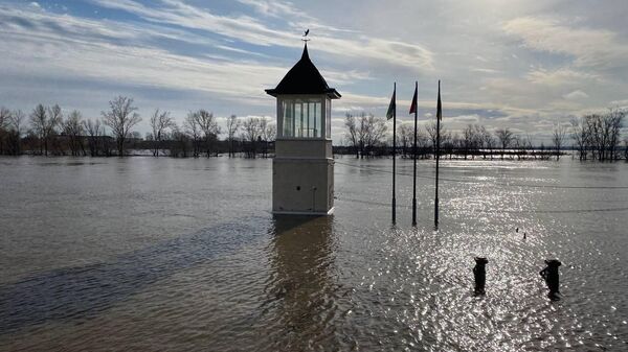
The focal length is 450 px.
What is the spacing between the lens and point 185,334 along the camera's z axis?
6879 millimetres

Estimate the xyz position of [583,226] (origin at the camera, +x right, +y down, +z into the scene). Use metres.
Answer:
(9.97, 1.86, 16.78)

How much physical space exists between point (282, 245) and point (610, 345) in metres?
8.04

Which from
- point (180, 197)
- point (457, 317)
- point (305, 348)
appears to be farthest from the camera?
point (180, 197)

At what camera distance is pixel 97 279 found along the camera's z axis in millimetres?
9562

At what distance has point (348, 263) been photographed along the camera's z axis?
1100cm

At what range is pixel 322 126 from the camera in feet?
59.7

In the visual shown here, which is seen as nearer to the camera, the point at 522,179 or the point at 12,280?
the point at 12,280

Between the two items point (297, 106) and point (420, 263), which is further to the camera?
point (297, 106)

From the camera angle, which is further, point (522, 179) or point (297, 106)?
point (522, 179)

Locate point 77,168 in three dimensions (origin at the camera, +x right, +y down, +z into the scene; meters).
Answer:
(-26.51, -0.82, 50.97)

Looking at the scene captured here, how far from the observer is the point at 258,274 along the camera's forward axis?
9.98 meters

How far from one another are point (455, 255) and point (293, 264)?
4.45m

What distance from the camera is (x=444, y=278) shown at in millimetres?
9930

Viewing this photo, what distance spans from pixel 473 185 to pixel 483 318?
2832cm

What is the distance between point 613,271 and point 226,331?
923 centimetres

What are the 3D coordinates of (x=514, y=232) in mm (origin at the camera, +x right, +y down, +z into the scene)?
(6864, 1936, 15539)

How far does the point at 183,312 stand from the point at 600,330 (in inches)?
270

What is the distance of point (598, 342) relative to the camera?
272 inches

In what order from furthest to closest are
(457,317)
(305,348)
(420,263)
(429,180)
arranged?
(429,180) → (420,263) → (457,317) → (305,348)

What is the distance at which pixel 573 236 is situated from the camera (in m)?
14.8

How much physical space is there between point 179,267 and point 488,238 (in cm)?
949

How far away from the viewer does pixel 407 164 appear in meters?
75.1
